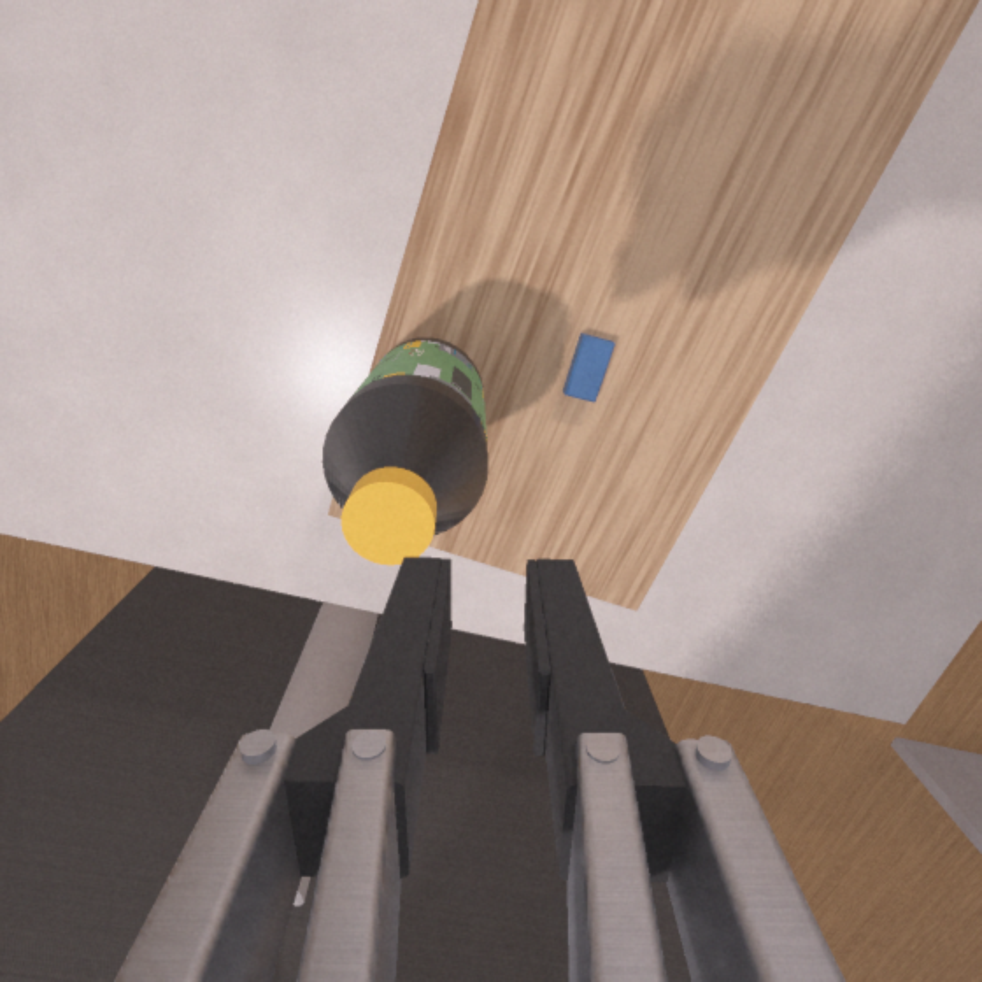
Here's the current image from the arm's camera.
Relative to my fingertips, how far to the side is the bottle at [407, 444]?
2.9 centimetres left to line up with the bottle at [407, 444].
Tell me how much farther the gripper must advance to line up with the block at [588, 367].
21.8 centimetres along the approach axis.
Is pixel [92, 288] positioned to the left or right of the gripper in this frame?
My answer: left.
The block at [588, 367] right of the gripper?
Yes
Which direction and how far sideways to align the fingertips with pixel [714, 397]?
Something like 13.8 centimetres right.
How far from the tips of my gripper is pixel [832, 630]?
39.6 centimetres, roughly.
